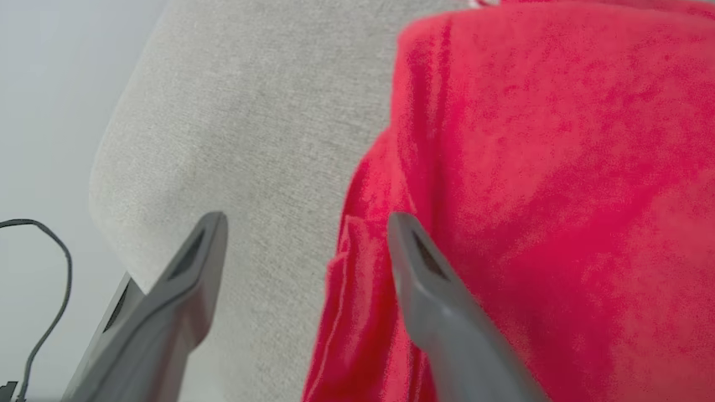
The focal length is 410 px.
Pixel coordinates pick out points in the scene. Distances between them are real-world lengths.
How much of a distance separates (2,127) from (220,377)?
0.576 m

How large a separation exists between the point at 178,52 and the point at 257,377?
0.322 metres

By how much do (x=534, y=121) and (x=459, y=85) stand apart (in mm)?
23

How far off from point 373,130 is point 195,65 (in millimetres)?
226

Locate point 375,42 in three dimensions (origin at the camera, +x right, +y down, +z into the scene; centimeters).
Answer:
(0.9, -8.5, 22.1)

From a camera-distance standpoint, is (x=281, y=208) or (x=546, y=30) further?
(x=281, y=208)

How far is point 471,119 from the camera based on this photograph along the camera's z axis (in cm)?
12.4

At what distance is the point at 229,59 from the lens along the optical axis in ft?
1.025

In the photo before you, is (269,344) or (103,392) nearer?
(103,392)

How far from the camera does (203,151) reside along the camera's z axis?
29.3cm

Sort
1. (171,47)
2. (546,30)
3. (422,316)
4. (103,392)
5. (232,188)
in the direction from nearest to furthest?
(103,392) → (422,316) → (546,30) → (232,188) → (171,47)

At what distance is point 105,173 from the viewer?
0.410 meters

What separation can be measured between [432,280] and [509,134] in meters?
0.055

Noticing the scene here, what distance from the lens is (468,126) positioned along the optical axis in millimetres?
124

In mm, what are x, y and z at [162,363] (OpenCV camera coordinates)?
(-33, 28, 66)

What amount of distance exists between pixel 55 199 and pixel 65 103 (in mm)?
164

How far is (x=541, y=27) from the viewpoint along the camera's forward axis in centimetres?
12.0

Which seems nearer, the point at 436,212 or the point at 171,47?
the point at 436,212

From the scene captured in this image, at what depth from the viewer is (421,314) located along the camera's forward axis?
86 millimetres

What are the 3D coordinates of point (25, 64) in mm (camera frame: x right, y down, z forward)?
(-462, -193, 510)

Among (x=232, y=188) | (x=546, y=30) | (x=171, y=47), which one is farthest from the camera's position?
(x=171, y=47)

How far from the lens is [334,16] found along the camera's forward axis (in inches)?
9.85

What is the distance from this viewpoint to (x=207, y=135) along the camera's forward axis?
0.296 m
